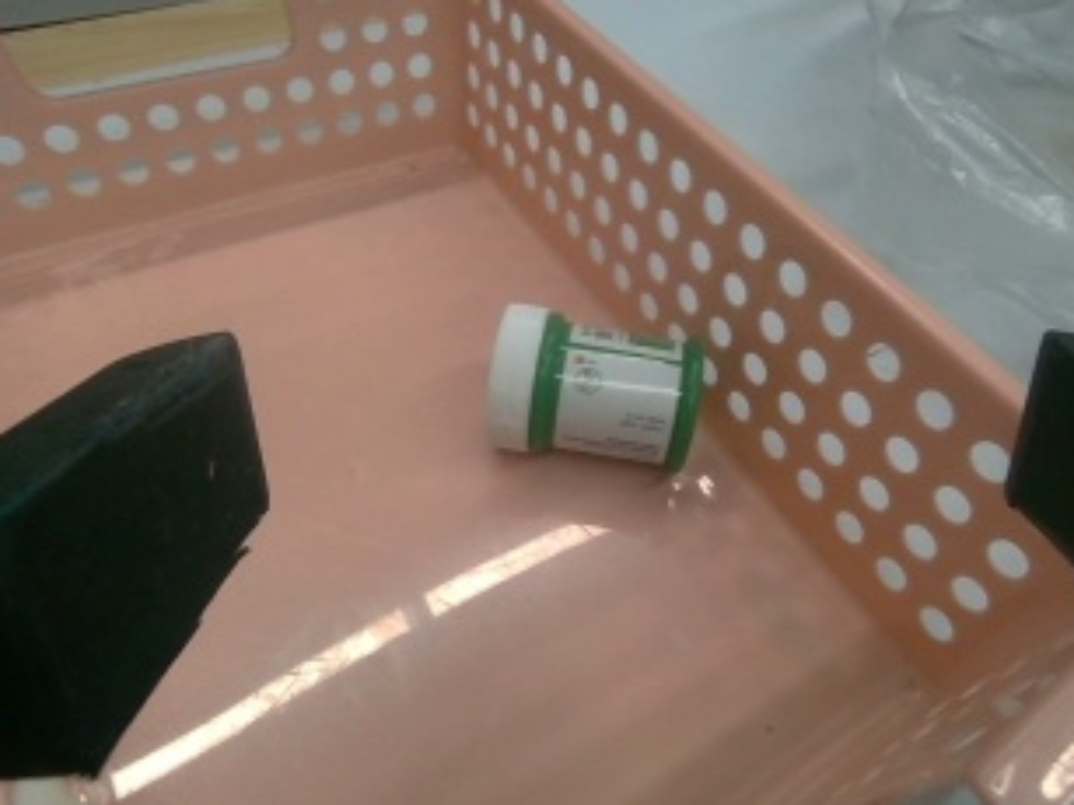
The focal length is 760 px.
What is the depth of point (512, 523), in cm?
20.8
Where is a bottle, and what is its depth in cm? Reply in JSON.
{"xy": [596, 390], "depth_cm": 19.7}
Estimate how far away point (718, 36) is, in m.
0.398
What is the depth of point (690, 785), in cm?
17.1
